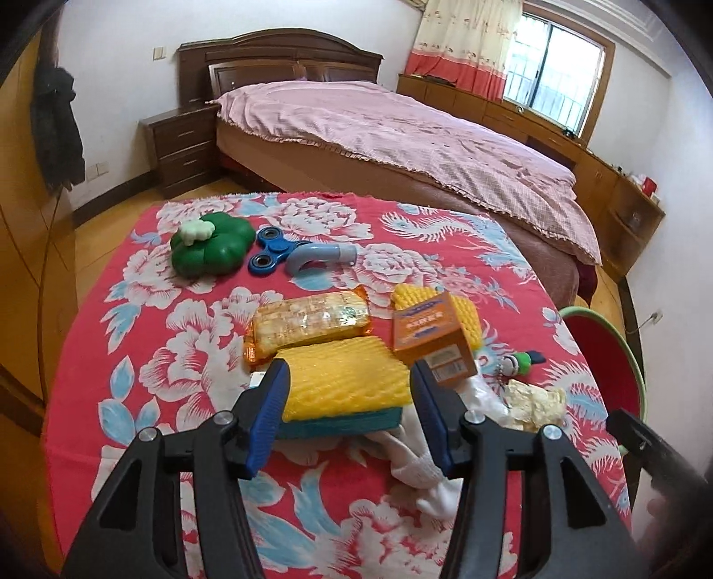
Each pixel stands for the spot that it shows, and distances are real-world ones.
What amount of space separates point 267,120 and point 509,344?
52.58 inches

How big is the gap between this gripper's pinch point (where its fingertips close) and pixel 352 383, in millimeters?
19

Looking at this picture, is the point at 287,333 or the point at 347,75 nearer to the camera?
the point at 287,333

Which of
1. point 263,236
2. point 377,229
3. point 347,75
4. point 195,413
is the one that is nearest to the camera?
point 195,413

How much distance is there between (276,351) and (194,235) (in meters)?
0.140

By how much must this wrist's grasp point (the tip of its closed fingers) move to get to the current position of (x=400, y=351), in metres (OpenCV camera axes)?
(0.029, -0.001, 0.032)

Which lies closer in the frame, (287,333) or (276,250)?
(287,333)

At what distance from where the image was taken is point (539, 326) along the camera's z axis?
259mm

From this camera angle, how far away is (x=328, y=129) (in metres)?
0.934

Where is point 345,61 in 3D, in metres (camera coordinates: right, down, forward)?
(-0.077, -2.199, 1.881)

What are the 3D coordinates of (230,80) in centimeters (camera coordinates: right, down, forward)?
(-82.7, -143.7, 127.8)

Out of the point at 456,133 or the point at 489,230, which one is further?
the point at 456,133

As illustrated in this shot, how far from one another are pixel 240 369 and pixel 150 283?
0.481 feet

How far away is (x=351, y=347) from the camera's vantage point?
174 mm

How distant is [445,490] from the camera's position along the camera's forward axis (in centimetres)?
11.7

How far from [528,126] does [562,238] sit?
2.486 metres

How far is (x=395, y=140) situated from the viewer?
85.9cm

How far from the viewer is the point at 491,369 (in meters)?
0.215

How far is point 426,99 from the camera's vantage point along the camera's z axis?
100.43 inches

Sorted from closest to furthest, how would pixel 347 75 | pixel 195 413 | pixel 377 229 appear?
pixel 195 413, pixel 377 229, pixel 347 75

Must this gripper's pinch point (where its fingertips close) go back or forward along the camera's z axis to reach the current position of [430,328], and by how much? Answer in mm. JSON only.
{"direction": "forward", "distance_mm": 33}

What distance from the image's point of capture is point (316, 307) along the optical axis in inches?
8.23

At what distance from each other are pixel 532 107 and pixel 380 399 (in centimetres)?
375.9

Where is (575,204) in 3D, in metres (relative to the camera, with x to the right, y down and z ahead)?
(0.727, -0.297, 0.642)

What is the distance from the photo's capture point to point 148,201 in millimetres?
1293

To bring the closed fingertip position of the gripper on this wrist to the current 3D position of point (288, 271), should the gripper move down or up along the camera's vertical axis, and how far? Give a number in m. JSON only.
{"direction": "up", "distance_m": 0.058}

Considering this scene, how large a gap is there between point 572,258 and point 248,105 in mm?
1629
